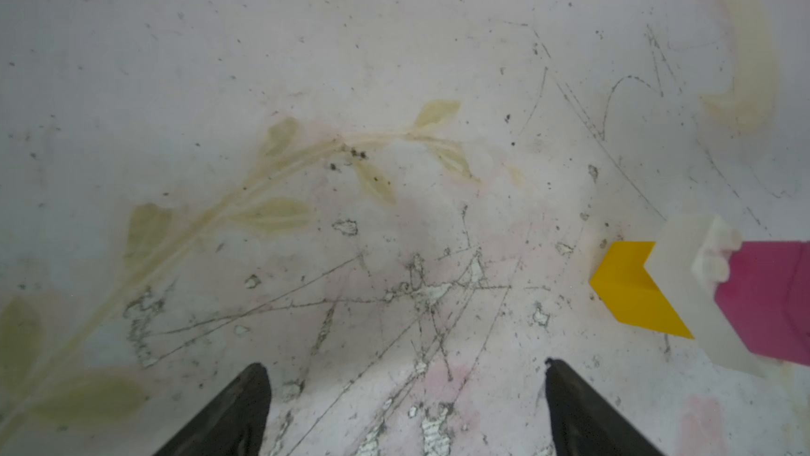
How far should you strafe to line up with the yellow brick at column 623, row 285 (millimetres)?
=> 110 millimetres to the right
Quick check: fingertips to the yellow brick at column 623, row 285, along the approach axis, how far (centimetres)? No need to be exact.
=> 6 centimetres
